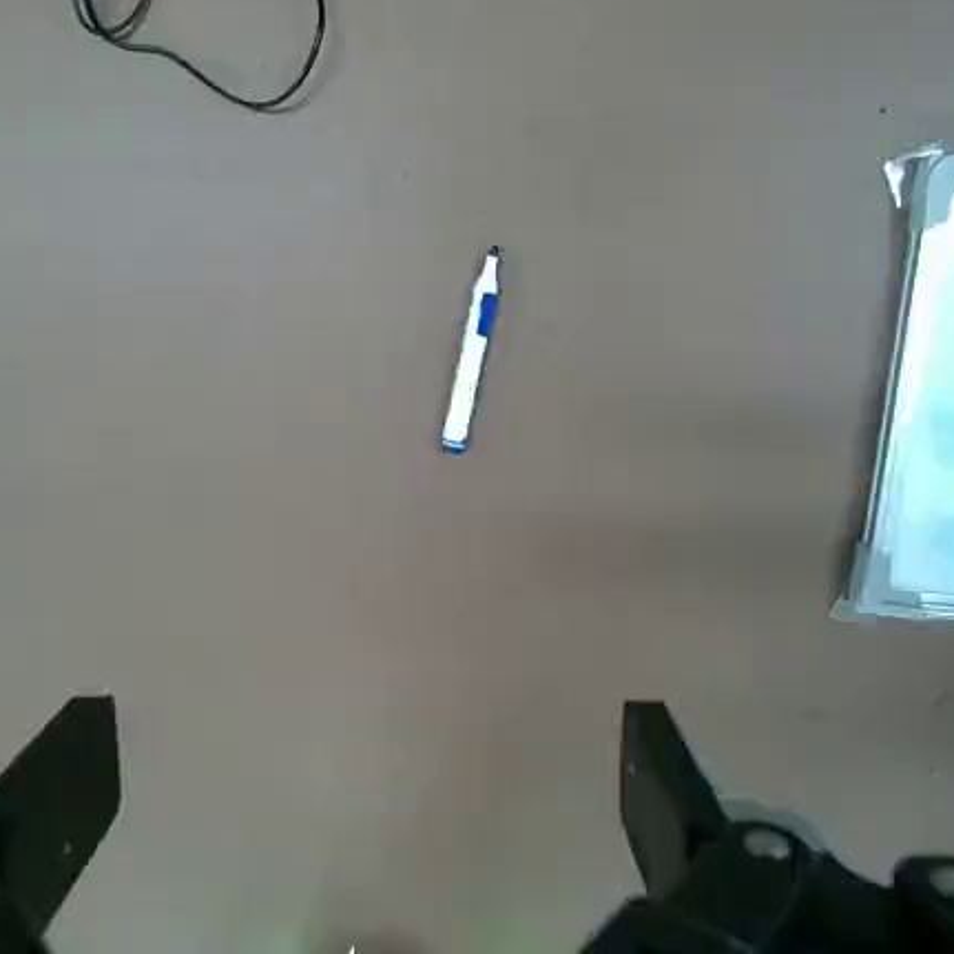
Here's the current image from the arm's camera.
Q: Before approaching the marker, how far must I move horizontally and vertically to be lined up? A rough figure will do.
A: Right 45 mm / up 96 mm
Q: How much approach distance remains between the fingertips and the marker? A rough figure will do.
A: 416 mm
